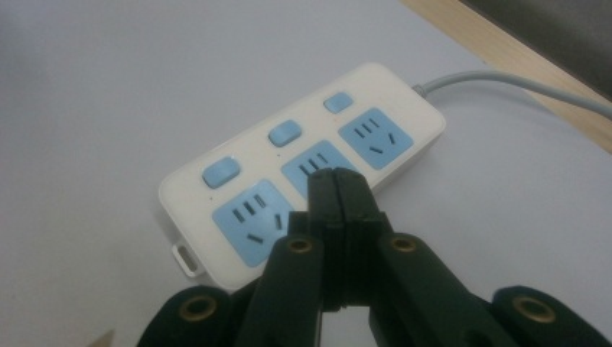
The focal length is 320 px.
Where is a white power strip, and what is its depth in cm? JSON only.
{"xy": [364, 126], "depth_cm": 18.9}
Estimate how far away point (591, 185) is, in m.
0.225
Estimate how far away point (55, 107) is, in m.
0.205
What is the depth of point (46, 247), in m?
0.164
